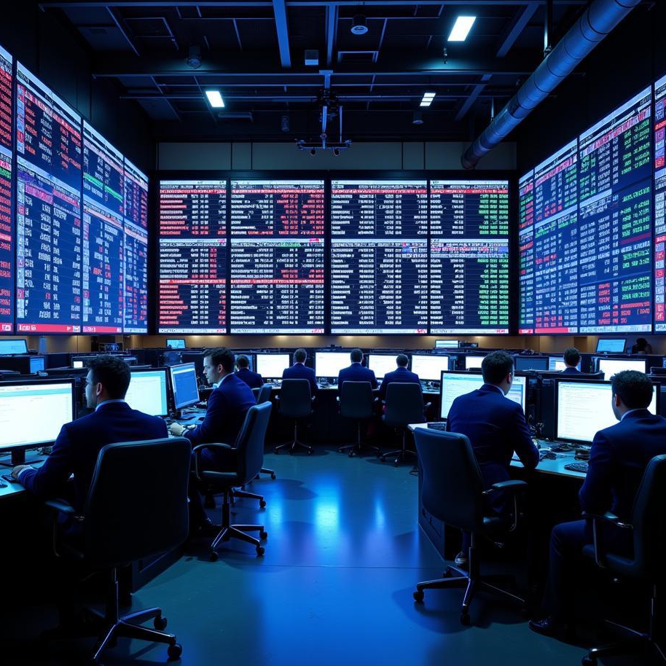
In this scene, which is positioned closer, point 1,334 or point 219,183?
point 1,334

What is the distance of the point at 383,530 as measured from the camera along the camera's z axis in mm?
3541

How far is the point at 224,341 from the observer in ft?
27.5

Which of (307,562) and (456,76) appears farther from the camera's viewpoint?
(456,76)

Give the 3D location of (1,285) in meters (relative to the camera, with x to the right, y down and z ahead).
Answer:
(-2.84, -0.41, 4.35)

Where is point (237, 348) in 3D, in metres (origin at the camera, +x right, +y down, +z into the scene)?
(-1.53, 0.25, 8.26)

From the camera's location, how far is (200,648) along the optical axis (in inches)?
83.2

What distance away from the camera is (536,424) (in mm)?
3440

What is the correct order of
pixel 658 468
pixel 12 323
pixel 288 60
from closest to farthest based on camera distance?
pixel 658 468, pixel 12 323, pixel 288 60

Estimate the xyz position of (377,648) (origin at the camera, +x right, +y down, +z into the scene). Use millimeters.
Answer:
(183, 1312, 2140)

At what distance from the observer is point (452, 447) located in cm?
232

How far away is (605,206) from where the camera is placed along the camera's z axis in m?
5.71

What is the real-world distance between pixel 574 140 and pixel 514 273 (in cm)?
230

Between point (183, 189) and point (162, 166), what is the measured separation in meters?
0.72

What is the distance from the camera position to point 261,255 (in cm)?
812

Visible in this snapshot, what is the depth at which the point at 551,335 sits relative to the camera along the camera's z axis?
24.1 feet

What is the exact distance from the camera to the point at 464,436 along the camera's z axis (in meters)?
2.28

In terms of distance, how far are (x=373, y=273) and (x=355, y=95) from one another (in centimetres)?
257

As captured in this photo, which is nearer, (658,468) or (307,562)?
(658,468)

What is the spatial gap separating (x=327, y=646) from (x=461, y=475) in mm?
916

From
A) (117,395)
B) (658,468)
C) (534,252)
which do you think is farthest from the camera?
(534,252)

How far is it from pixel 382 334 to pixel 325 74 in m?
3.81

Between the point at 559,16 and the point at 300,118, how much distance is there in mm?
3936
